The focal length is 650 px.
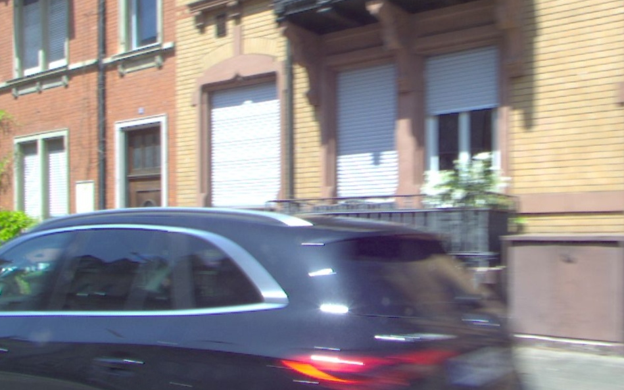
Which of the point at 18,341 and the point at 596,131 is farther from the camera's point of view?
the point at 596,131

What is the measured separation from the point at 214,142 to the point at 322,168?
2707 millimetres

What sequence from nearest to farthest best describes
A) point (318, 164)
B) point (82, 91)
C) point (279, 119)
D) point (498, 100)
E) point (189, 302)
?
point (189, 302)
point (498, 100)
point (318, 164)
point (279, 119)
point (82, 91)

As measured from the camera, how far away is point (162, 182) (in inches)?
501

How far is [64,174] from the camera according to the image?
1469cm

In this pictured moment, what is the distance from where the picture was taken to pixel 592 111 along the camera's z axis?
7.60 m

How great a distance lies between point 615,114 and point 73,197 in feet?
35.9

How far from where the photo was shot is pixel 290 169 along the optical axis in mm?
10406

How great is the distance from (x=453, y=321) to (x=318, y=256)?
602mm

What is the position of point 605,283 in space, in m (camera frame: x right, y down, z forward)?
(3.13, 0.91, 6.61)

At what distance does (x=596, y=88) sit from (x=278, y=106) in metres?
5.23

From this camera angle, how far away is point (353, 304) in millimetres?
2379

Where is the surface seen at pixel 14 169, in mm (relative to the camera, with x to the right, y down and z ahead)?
(-6834, -540, 15634)

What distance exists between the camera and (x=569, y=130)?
7762mm

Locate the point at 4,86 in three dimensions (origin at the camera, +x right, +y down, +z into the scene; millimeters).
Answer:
(-7163, -2404, 15985)

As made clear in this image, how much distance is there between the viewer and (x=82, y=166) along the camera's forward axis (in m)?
13.9

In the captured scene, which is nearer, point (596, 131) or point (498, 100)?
point (596, 131)

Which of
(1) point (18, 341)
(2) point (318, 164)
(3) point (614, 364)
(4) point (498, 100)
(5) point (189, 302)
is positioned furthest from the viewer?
(2) point (318, 164)

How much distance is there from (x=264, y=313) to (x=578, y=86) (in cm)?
655

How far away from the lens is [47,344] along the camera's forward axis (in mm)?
3036

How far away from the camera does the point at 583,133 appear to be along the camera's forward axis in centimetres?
764

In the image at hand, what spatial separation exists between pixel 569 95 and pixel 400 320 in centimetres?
618

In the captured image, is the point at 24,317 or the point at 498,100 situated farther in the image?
the point at 498,100
